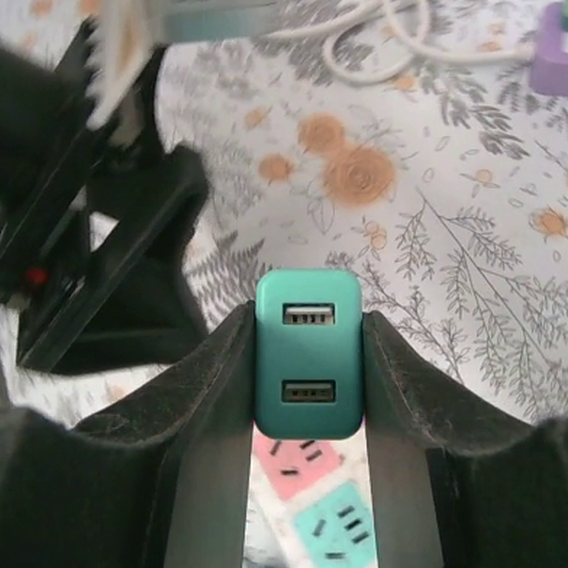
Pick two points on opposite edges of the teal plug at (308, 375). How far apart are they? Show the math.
True size ≈ 3.9 cm
Edges: (308, 270), (308, 439)
Apparent size = 439 - 270 = 169 px
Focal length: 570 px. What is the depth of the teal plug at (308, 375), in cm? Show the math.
Distance = focal length × true size / apparent size = 570 × 3.9 / 169 = 13.2 cm
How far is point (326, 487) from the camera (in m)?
0.27
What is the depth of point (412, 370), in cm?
10.0
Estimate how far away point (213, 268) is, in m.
0.36
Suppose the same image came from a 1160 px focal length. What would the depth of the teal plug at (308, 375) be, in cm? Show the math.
Distance = focal length × true size / apparent size = 1160 × 3.9 / 169 = 26.8 cm
